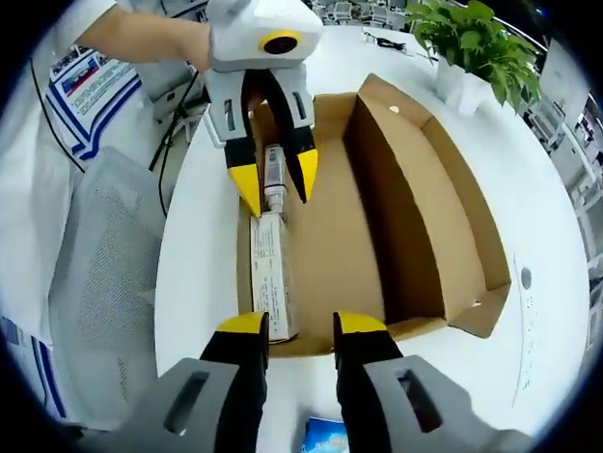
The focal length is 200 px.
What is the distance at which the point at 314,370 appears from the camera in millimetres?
181

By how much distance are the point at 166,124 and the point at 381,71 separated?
203.6 cm

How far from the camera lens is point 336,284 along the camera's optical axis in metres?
0.220

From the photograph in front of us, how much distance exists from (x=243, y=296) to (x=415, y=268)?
15.0 centimetres

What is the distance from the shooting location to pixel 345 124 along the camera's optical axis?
281 millimetres

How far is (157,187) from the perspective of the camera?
29.4 centimetres

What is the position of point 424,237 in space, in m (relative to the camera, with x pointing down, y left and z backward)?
(0.009, -0.102, -0.148)

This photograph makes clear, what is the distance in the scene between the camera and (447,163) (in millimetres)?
248

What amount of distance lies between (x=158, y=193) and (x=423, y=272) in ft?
1.313

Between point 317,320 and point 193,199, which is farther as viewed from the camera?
point 193,199

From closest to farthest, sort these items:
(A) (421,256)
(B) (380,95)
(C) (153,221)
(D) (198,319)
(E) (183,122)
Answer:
(A) (421,256), (D) (198,319), (B) (380,95), (C) (153,221), (E) (183,122)

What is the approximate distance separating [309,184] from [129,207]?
0.933 feet

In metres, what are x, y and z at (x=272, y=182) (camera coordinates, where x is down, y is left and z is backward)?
(-0.056, 0.037, -0.252)

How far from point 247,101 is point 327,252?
0.602ft

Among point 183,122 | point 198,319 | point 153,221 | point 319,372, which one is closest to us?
point 319,372

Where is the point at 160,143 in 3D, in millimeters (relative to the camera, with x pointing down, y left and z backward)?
(-807, 1380, -1517)

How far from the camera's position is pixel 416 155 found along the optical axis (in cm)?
20.9

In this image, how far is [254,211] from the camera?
16.7 centimetres

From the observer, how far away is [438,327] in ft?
0.361

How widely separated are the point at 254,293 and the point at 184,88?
1.929 m

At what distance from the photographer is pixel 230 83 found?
0.120 metres

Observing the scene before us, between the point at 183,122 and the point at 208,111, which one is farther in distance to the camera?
the point at 183,122

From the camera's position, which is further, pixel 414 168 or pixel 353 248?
pixel 353 248
